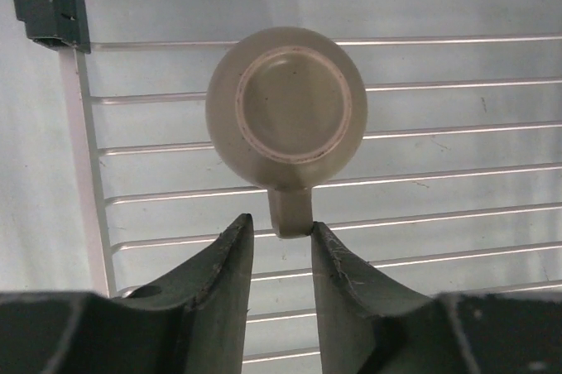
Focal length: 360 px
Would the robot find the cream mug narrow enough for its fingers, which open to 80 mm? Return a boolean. true
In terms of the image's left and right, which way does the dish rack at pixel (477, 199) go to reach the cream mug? left
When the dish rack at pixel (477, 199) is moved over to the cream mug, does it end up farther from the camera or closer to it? closer
